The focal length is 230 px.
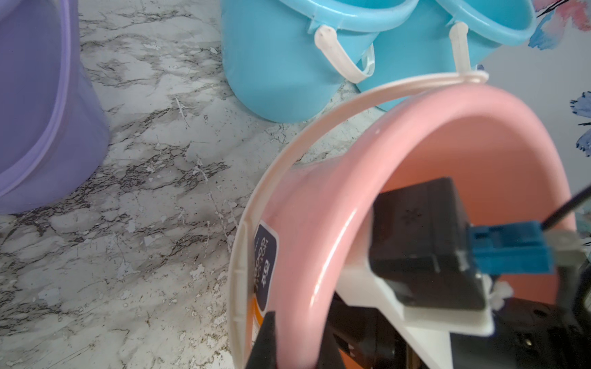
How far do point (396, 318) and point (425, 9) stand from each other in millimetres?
324

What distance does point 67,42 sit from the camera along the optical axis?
0.133 m

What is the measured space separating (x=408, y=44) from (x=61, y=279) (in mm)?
466

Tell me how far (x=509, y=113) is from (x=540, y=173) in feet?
0.158

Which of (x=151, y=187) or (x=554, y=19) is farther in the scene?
(x=554, y=19)

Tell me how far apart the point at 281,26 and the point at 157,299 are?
10.62 inches

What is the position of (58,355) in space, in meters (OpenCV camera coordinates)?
(-0.206, 0.139, 0.188)

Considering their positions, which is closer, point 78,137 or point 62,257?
point 78,137

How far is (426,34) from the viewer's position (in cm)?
29.7

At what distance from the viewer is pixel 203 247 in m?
0.256

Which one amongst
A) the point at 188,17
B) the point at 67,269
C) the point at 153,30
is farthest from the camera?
the point at 188,17

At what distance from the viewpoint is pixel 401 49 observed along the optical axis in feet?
1.069

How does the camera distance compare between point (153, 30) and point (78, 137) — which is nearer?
point (78, 137)

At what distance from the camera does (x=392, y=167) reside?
73 millimetres

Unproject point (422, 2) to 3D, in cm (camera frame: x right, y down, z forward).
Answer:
(14.6, -19.7, 27.5)

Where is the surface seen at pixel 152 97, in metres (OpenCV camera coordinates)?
(-0.188, -0.106, 0.297)

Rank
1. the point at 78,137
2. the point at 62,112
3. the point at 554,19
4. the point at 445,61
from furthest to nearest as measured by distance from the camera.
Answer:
the point at 554,19 > the point at 445,61 > the point at 78,137 > the point at 62,112

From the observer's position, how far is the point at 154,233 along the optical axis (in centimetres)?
24.5

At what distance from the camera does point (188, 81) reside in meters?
0.324

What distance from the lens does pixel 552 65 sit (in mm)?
469

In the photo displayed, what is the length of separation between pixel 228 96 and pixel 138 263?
0.233 metres

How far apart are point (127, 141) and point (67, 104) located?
0.136 metres

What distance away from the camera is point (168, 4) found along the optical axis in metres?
0.360
